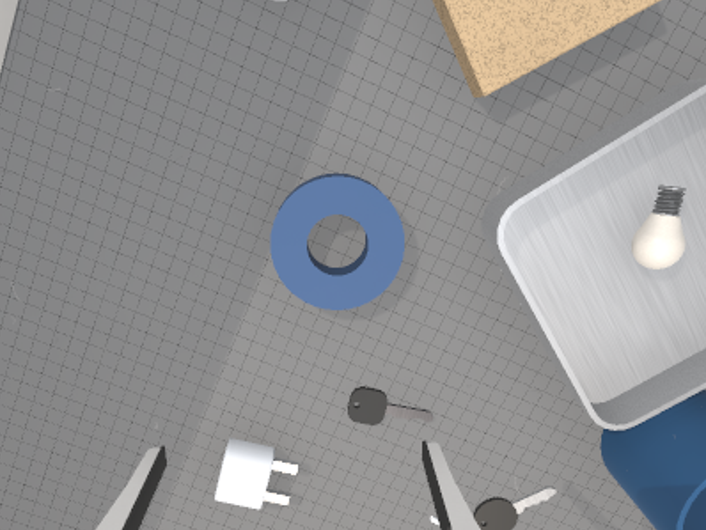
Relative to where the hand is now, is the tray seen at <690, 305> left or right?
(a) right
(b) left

(a)

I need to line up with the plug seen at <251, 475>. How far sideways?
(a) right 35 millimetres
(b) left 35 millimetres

(b)

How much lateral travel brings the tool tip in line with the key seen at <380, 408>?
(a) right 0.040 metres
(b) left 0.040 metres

(a)

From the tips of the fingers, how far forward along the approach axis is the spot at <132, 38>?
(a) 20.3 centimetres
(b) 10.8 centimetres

(a)

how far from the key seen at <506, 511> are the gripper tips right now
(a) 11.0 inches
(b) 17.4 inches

(a)

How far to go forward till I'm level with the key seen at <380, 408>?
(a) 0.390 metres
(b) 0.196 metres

(b)

